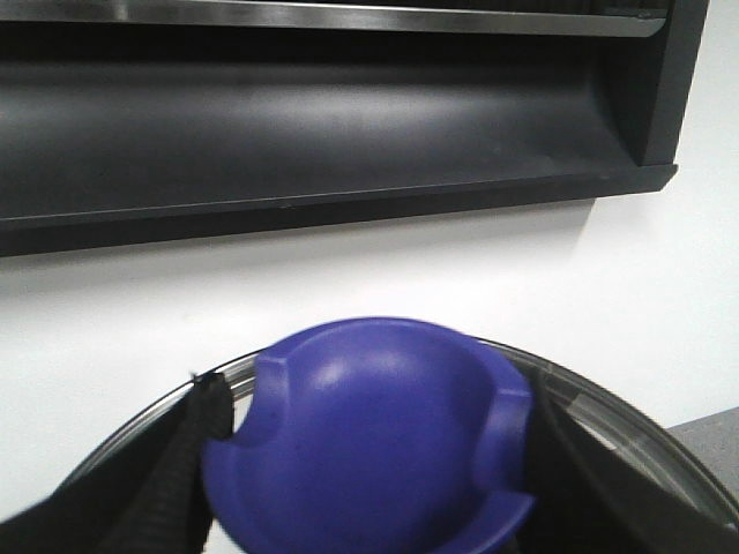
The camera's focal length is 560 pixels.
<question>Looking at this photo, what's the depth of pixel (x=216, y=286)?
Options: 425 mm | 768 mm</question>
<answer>425 mm</answer>
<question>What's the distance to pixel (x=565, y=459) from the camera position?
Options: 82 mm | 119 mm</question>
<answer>82 mm</answer>
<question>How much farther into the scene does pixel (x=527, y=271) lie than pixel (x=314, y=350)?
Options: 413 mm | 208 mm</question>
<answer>413 mm</answer>
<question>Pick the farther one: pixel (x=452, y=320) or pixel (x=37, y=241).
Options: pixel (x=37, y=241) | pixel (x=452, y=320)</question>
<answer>pixel (x=452, y=320)</answer>
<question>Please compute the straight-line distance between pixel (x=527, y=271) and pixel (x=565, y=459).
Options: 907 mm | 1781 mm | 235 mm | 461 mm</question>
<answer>461 mm</answer>
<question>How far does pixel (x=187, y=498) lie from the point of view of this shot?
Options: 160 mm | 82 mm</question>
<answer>82 mm</answer>
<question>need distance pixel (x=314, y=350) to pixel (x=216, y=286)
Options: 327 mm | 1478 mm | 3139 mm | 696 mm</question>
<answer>327 mm</answer>
